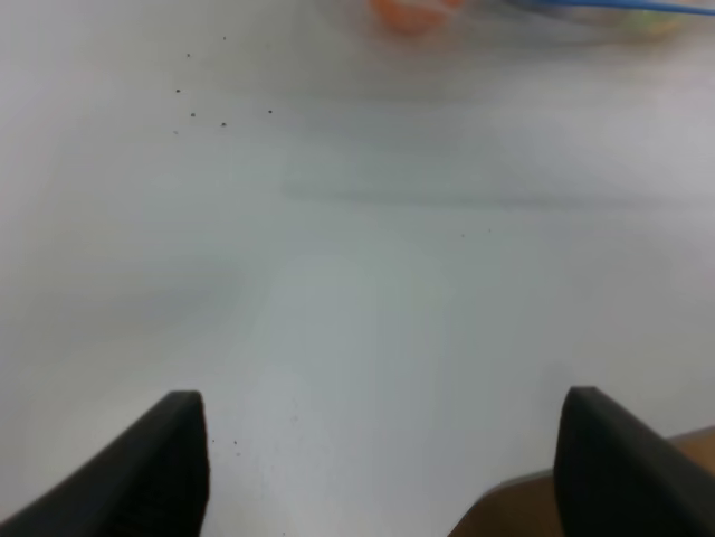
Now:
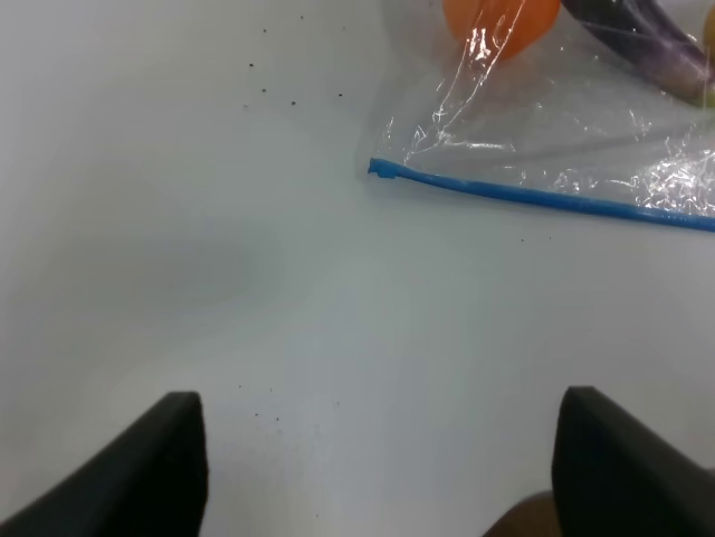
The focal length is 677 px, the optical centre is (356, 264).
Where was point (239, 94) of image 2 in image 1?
[169, 121]
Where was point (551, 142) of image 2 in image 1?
[482, 136]
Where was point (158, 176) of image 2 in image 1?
[95, 211]
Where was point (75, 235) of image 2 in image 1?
[16, 281]
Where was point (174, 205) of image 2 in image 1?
[115, 239]
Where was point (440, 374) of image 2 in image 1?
[397, 376]
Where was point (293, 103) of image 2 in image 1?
[222, 124]
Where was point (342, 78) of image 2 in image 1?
[271, 95]
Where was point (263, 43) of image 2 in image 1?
[187, 67]
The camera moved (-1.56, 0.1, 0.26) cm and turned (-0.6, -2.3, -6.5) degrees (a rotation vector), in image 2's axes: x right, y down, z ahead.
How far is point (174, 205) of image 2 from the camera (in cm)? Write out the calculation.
Same point in image 1: (115, 239)
Lens distortion: small
With the camera's turn undone = (115, 239) rotated by (0.6, 2.3, 6.5) degrees = (150, 207)
Shift in x = 150 − 174 = -24 px
Pixels from centre = 150 − 356 = -206 px
Depth = (focal length × move right − pixels from centre × move ahead) ÷ shift = (677 × (-1.56) − (-206) × 0.26) ÷ (-24) = (-1056.12 − (-53.56)) ÷ (-24) = -1002.56 ÷ (-24) = 41.8 cm
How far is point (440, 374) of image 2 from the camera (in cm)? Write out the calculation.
Same point in image 1: (397, 376)
Lens distortion: small
With the camera's turn undone = (397, 376) rotated by (0.6, 2.3, 6.5) degrees = (412, 375)
Shift in x = 412 − 440 = -28 px
Pixels from centre = 412 − 356 = 56 px
Depth = (focal length × move right − pixels from centre × move ahead) ÷ shift = (677 × (-1.56) − 56 × 0.26) ÷ (-28) = (-1056.12 − 14.56) ÷ (-28) = -1070.68 ÷ (-28) = 38.2 cm
